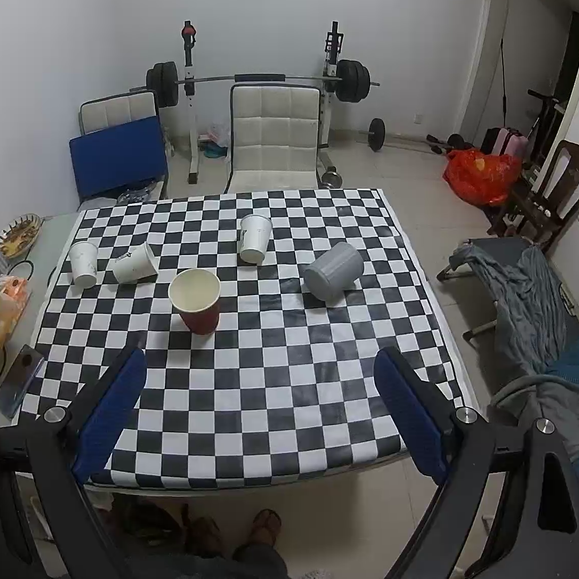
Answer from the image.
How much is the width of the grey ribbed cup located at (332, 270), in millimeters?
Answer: approx. 130 millimeters
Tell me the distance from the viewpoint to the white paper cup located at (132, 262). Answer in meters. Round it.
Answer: approx. 0.63 meters
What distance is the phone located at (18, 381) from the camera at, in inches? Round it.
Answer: approx. 19 inches
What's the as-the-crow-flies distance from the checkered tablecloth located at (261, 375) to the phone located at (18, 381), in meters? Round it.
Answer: approx. 0.52 meters
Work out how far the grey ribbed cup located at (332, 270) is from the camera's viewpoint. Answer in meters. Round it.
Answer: approx. 0.60 meters
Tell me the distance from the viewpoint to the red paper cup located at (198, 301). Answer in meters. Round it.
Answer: approx. 0.53 meters
